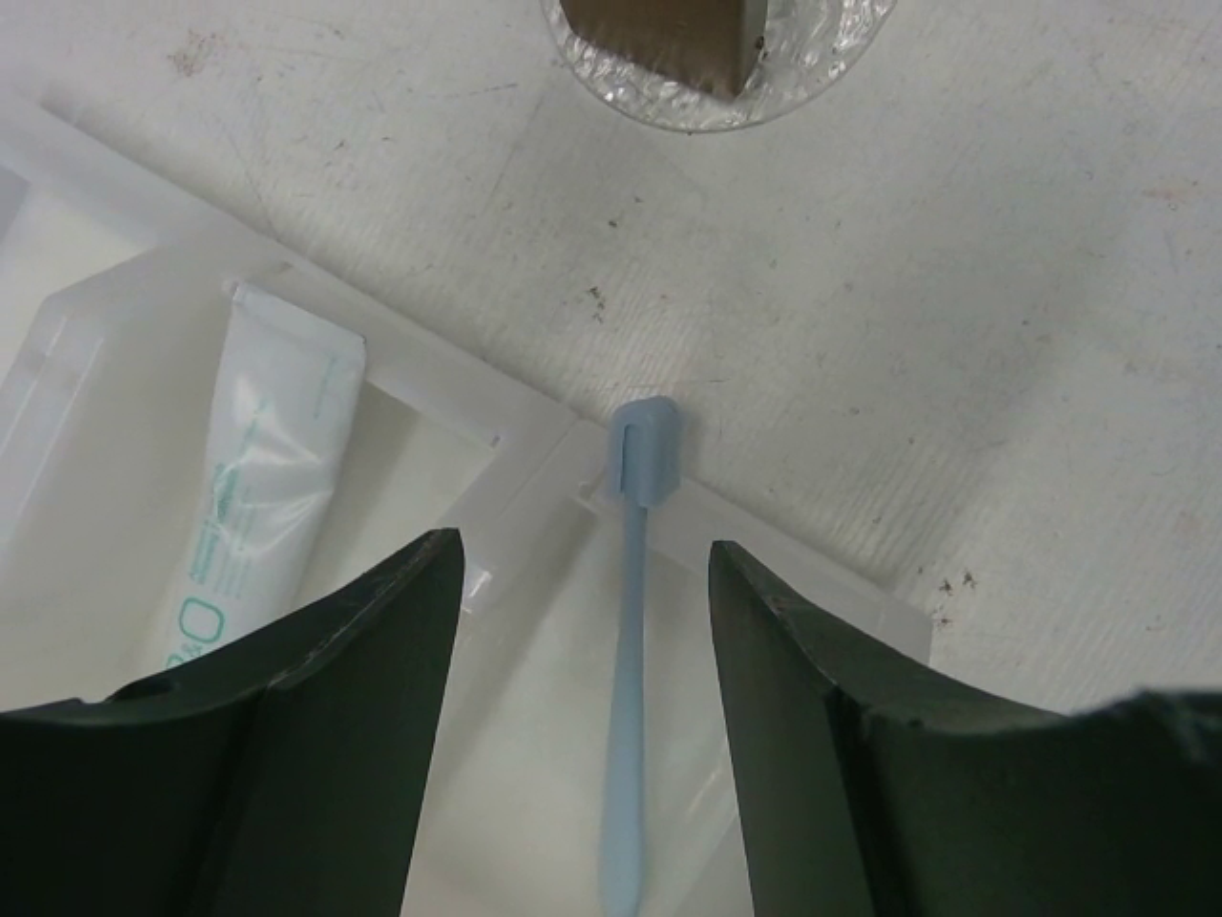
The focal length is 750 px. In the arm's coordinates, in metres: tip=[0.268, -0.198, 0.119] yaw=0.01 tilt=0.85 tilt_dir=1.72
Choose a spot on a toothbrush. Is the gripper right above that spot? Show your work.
Toothbrush: pixel (642, 449)
Where the gripper would land: (624, 520)
Error right in the image ~ 0.005 m
Error up in the image ~ 0.020 m
Image right, in the arm's axes = (cos(yaw), sin(yaw)) = (cos(0.01), sin(0.01)) = (1.000, 0.010)
Image up, in the arm's axes = (-sin(yaw), cos(yaw)) = (-0.010, 1.000)
Move = error right * image right + error up * image up = 0.005 * (1.000, 0.010) + 0.020 * (-0.010, 1.000) = (0.005, 0.020) m
Target = tip + move = (0.268, -0.198) + (0.005, 0.020) = (0.273, -0.178) m
Distance to move = sqrt(0.005**2 + 0.020**2) = 0.021 m
Lined up (within 0.02 m)? 0.021 >= 0.02, so no
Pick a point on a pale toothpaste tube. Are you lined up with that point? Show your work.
Pale toothpaste tube: pixel (291, 373)
Where the gripper would land: (624, 520)
Error right in the image ~ -0.100 m
Error up in the image ~ 0.041 m
Image right, in the arm's axes = (cos(yaw), sin(yaw)) = (cos(0.01), sin(0.01)) = (1.000, 0.010)
Image up, in the arm's axes = (-sin(yaw), cos(yaw)) = (-0.010, 1.000)
Move = error right * image right + error up * image up = -0.100 * (1.000, 0.010) + 0.041 * (-0.010, 1.000) = (-0.100, 0.040) m
Target = tip + move = (0.268, -0.198) + (-0.100, 0.040) = (0.168, -0.158) m
Distance to move = sqrt((-0.100)**2 + 0.040**2) = 0.108 m
Lined up (within 0.02 m)? 0.108 >= 0.02, so no
